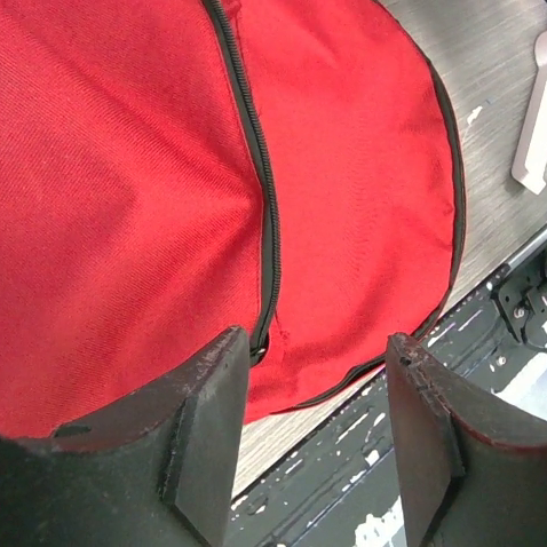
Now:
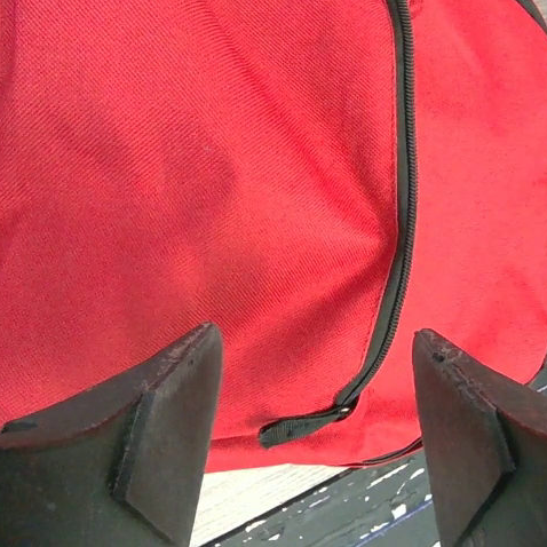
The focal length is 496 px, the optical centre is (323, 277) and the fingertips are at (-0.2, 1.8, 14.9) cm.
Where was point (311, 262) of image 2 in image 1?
[198, 230]
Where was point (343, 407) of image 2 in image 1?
[259, 349]
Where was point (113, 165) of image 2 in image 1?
out of view
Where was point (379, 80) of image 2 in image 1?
[209, 66]
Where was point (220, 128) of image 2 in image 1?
[78, 135]
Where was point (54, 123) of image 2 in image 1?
out of view
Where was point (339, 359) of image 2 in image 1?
[239, 308]
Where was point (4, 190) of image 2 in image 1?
out of view
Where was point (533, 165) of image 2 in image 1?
[393, 113]
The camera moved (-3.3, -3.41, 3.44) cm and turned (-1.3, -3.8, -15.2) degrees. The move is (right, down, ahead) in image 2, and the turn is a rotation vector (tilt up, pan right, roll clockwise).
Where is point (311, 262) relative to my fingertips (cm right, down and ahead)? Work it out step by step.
Match in image 1: (198, 230)
Lens distortion: small
With the camera's turn undone = (198, 230) rotated by (1.3, 3.8, 15.2) degrees = (250, 193)
Shift in y = 193 - 262 = -69 px
Pixels from centre = 193 - 277 = -84 px
Depth = (focal length * move down - pixels from centre * move ahead) / shift = (496 * (-3.41) - (-84) * 3.44) / (-69) = (-1691.36 - (-288.96)) / (-69) = -1402.4 / (-69) = 20.3 cm
Right of the camera = (x - centre x) * depth / focal length = (311 - 323) * 20.3 / 496 = -0.5 cm
Down from the camera = (y - centre y) * depth / focal length = (262 - 277) * 20.3 / 496 = -0.6 cm
Offset = (right, down, depth) - fingertips = (-0.5, -0.6, 20.3) - (-0.2, 1.8, 14.9) = (-0.3, -2.4, 5.4) cm
Would the fingertips close on that exact spot? no
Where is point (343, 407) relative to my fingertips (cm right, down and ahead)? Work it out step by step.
Match in image 1: (259, 349)
Lens distortion: small
With the camera's turn undone = (259, 349) rotated by (1.3, 3.8, 15.2) degrees = (277, 322)
Shift in y = 322 - 407 = -85 px
Pixels from centre = 322 - 277 = 45 px
Depth = (focal length * move down - pixels from centre * move ahead) / shift = (496 * (-3.41) - 45 * 3.44) / (-85) = (-1691.36 - 154.8) / (-85) = -1846.16 / (-85) = 21.7 cm
Right of the camera = (x - centre x) * depth / focal length = (343 - 323) * 21.7 / 496 = 0.9 cm
Down from the camera = (y - centre y) * depth / focal length = (407 - 277) * 21.7 / 496 = 5.7 cm
Offset = (right, down, depth) - fingertips = (0.9, 5.7, 21.7) - (-0.2, 1.8, 14.9) = (1.1, 3.9, 6.8) cm
Would the fingertips close on that exact spot? no
